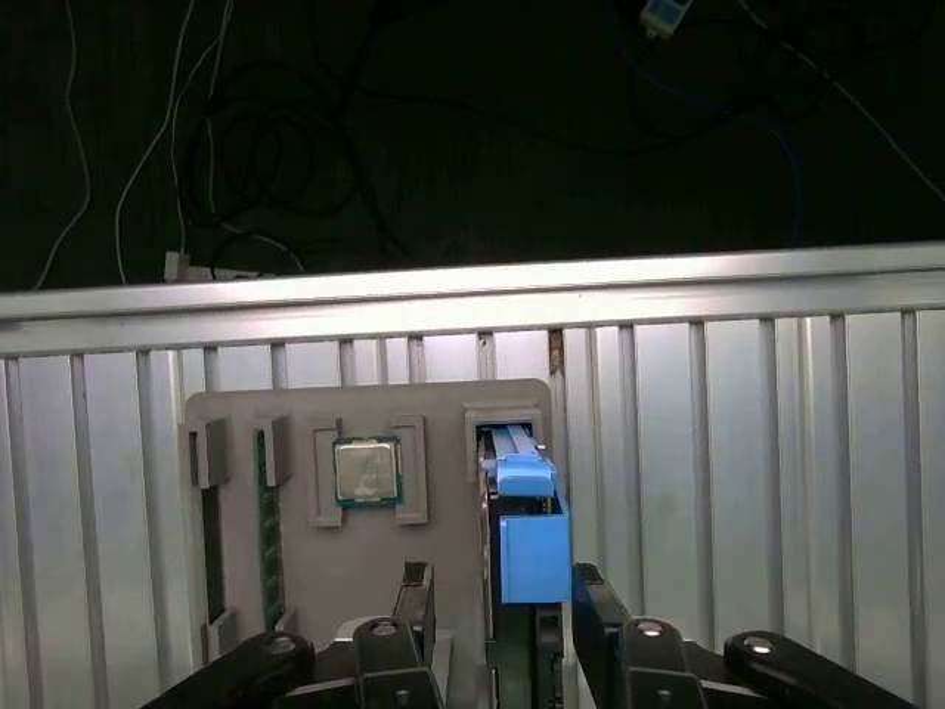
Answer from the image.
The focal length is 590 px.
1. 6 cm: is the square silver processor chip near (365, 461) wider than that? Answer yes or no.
No
